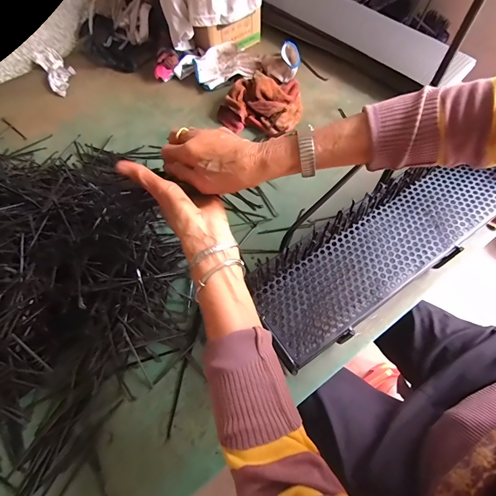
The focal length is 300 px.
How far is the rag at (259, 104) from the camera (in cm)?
68.5
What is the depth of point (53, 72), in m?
0.767
